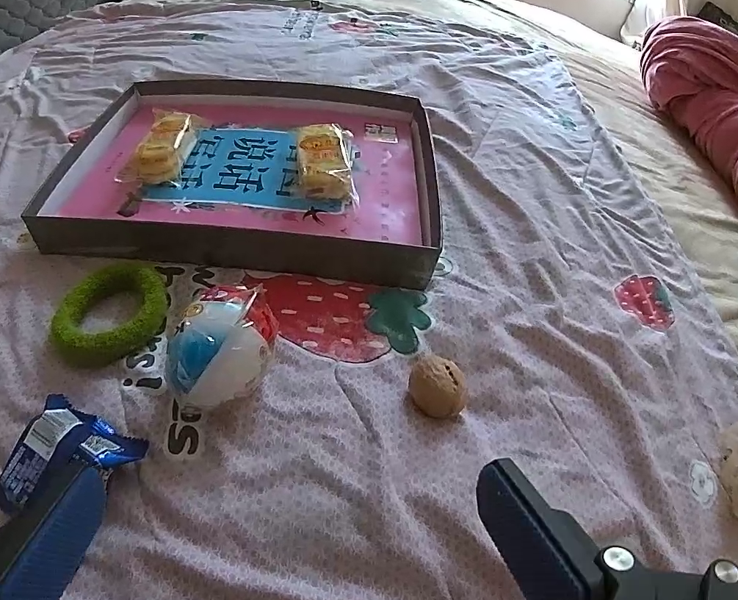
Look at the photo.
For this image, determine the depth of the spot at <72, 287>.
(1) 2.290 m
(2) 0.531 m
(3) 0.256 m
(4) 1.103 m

(3) 0.256 m

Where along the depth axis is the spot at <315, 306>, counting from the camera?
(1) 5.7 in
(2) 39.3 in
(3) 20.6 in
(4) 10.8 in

(4) 10.8 in

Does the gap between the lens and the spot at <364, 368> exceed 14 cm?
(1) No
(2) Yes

(2) Yes

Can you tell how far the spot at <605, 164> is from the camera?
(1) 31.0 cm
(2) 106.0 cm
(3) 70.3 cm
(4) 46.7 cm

(4) 46.7 cm

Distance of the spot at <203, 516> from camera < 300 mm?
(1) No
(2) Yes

(2) Yes

